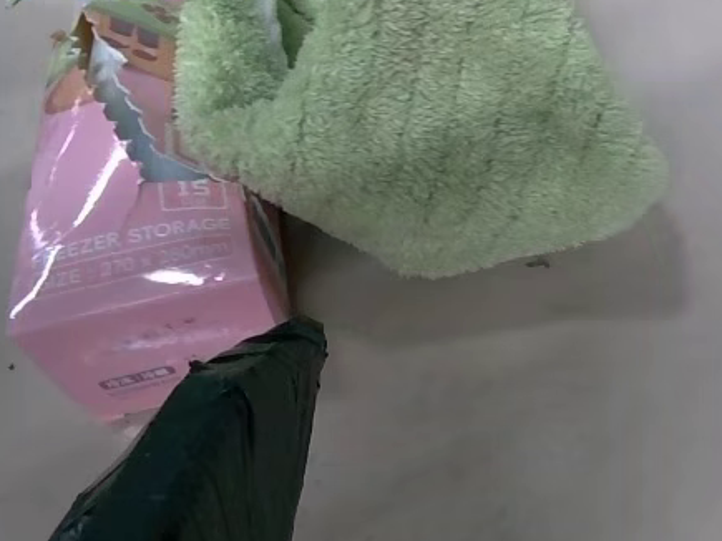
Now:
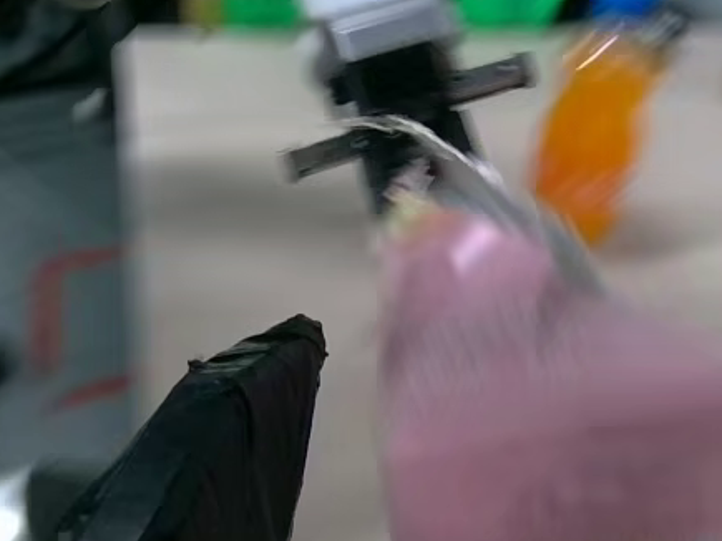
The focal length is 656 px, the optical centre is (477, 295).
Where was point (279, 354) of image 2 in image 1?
on the gripper
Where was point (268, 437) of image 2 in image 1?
on the gripper
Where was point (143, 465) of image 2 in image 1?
on the gripper
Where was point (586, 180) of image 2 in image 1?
out of view
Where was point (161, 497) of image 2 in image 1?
on the gripper
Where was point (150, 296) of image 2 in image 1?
out of view
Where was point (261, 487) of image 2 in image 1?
on the gripper
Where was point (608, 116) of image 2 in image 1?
out of view
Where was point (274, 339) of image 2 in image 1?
on the gripper
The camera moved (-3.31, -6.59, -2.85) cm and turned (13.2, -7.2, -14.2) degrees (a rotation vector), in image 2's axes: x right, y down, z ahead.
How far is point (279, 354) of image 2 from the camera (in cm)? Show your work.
In image 1: it moves with the camera, so can't triangulate
Estimated depth ~ 8.6 cm
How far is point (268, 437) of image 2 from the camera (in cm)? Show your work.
In image 1: it moves with the camera, so can't triangulate
Estimated depth ~ 7.8 cm
